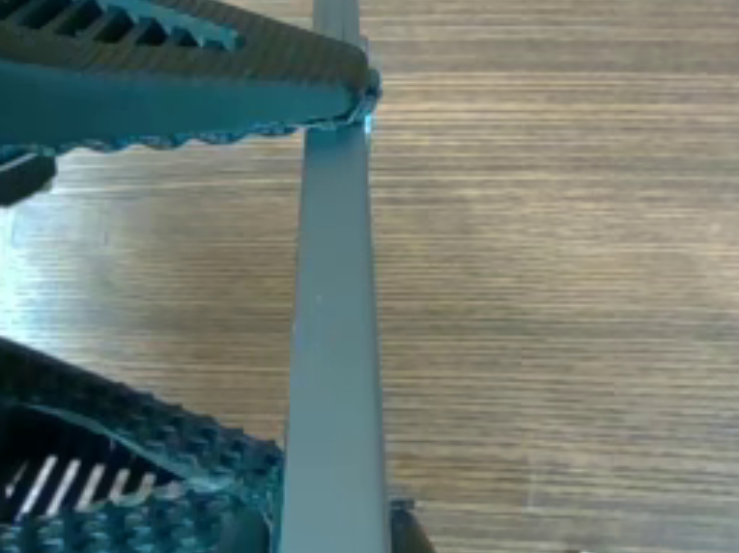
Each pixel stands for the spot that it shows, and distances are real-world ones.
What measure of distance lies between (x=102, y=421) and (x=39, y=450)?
0.63 inches

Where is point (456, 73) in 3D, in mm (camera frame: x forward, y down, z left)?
(359, -78, -33)

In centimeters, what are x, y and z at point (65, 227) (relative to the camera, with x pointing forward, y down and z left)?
(35.0, -1.9, 11.5)

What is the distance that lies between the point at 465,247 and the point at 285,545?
0.894ft

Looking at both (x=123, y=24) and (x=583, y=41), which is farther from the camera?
(x=583, y=41)

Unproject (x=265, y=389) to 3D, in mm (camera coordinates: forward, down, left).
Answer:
(331, 39, 37)

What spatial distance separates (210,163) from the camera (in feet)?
1.16

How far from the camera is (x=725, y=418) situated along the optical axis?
0.32m

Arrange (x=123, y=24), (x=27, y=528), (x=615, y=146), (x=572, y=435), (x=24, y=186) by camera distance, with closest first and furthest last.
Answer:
1. (x=123, y=24)
2. (x=27, y=528)
3. (x=24, y=186)
4. (x=572, y=435)
5. (x=615, y=146)

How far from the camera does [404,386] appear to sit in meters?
0.33

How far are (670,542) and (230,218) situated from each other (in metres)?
0.19

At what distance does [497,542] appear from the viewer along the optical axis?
317 mm

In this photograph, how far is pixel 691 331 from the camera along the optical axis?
332 millimetres

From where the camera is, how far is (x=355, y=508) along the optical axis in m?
0.08

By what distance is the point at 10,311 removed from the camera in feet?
1.12

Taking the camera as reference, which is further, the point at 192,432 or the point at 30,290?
the point at 30,290

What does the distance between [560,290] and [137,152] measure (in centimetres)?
16.7

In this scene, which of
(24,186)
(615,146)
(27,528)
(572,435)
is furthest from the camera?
(615,146)

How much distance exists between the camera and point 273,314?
13.28 inches

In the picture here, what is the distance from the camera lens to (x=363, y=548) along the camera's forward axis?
0.07 m

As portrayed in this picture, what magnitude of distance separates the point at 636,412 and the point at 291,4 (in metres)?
0.20

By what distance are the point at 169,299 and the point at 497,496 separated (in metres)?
0.13

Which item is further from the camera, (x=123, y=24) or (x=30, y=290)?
(x=30, y=290)
